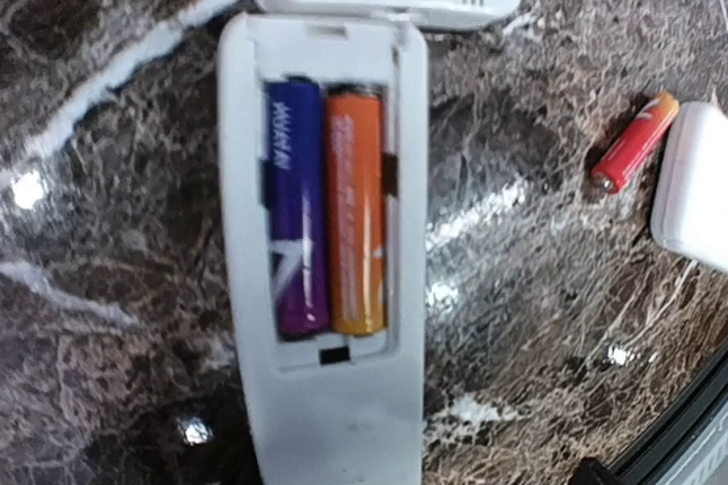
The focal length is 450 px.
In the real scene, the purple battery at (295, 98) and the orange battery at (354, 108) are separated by 1.0 cm, point to point.
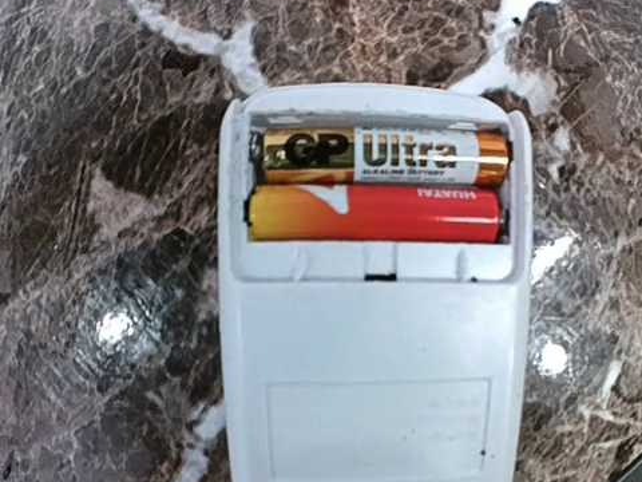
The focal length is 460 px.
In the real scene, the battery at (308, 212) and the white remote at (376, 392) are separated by 3.1 cm, point to point.
